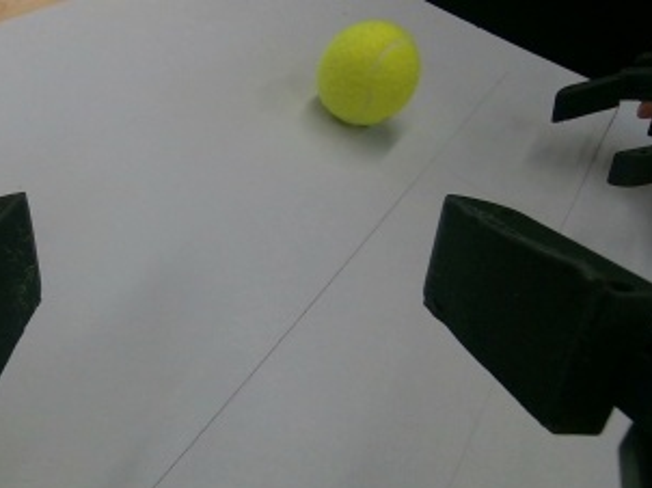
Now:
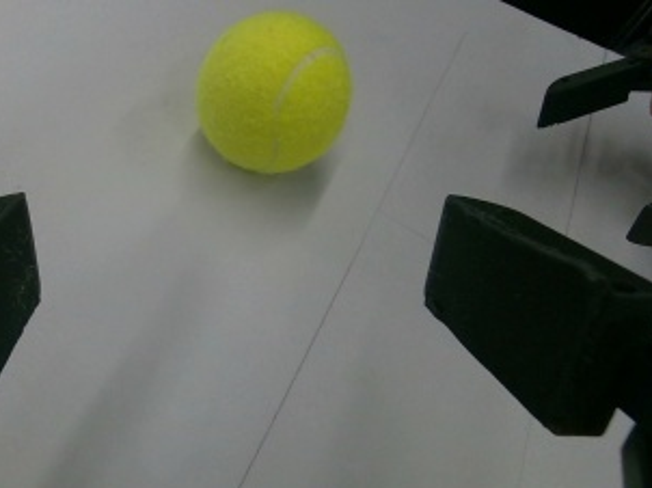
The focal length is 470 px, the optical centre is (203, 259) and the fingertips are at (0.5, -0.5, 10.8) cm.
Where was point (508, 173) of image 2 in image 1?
[529, 160]
